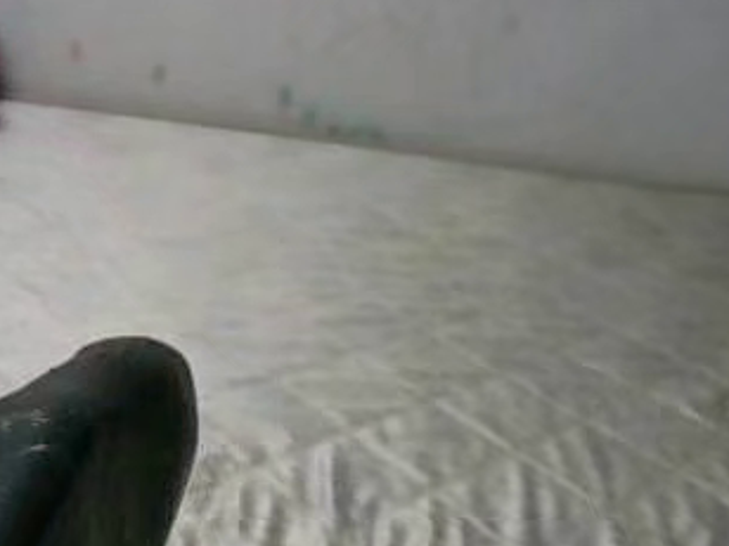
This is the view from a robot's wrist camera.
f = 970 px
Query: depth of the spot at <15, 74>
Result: 56.9 inches
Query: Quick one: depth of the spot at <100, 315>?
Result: 36.1 inches
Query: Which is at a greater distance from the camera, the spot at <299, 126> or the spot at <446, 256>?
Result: the spot at <299, 126>
